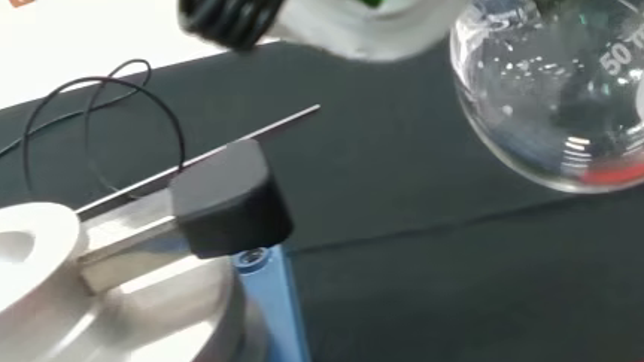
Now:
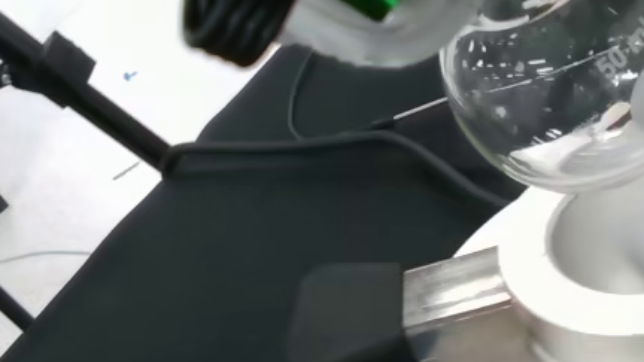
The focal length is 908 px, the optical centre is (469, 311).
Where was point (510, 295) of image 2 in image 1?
out of view
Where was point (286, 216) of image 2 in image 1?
out of view
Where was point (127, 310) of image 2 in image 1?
out of view
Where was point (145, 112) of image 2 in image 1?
out of view
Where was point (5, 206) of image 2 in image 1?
out of view
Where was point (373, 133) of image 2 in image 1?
out of view
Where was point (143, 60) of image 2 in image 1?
out of view
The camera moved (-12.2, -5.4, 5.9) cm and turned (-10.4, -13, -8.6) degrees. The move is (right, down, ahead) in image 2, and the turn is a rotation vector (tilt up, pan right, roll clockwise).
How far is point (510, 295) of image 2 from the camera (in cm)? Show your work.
In image 1: out of view, so can't triangulate
Estimated depth: about 21.8 cm
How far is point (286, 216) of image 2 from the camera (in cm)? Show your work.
In image 1: out of view, so can't triangulate
Estimated depth: about 49.6 cm
